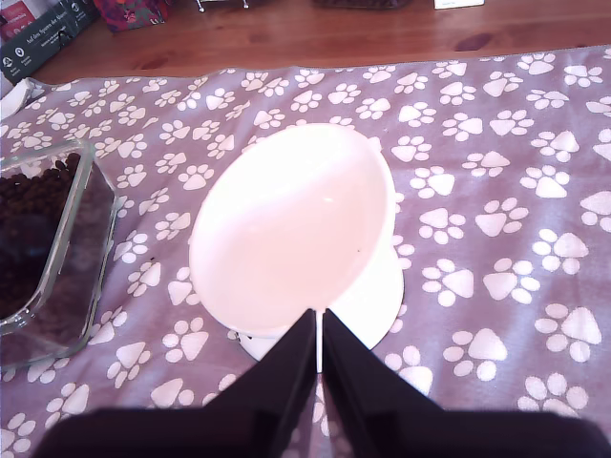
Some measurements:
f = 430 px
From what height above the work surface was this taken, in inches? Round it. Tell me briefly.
It's 10in up.

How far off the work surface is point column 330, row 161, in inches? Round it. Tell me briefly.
Its height is 3in.

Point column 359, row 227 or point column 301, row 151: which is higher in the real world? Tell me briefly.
It's point column 301, row 151.

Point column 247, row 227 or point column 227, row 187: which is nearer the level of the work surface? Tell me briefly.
Point column 247, row 227 is lower.

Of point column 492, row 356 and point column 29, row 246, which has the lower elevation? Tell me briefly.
It's point column 492, row 356.

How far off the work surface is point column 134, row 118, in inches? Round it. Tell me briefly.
It's 0in up.

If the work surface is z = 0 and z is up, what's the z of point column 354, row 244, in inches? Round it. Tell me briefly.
Its height is 2in.

